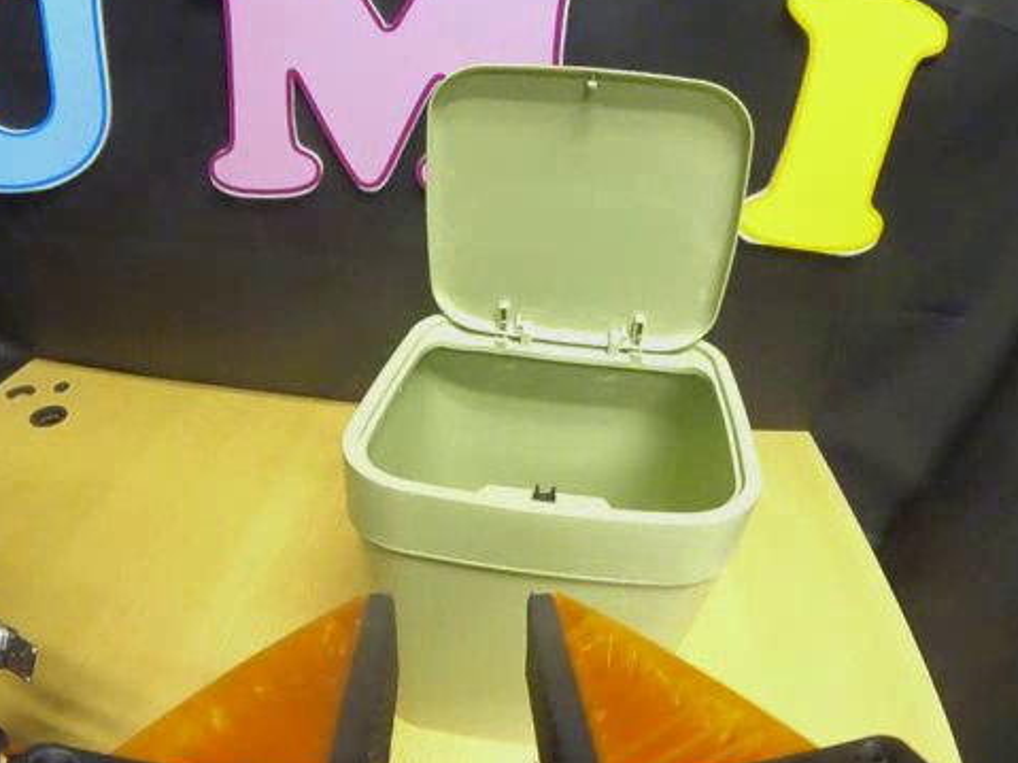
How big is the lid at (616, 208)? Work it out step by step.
Real span ≈ 18.7 cm
Opposite edges: (427, 193), (738, 219)
Span in pixels = sqrt((738 - 427)^2 + (219 - 193)^2) = 312 px
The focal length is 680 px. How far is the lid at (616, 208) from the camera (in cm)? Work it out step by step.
Distance from the camera = focal length * real span / span in pixels = 680 * 18.7 / 312 = 40.8 cm
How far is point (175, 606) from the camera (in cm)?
48.3
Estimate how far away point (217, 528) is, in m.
0.58
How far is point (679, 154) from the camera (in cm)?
36.2
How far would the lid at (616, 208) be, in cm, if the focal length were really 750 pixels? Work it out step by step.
Distance from the camera = focal length * real span / span in pixels = 750 * 18.7 / 312 = 45.0 cm
